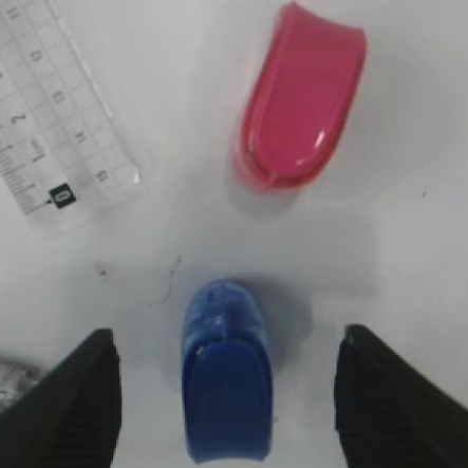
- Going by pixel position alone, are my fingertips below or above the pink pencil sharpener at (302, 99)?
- Below
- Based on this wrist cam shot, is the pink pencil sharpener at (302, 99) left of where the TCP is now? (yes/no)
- No
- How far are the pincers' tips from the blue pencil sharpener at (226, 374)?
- About 14 mm
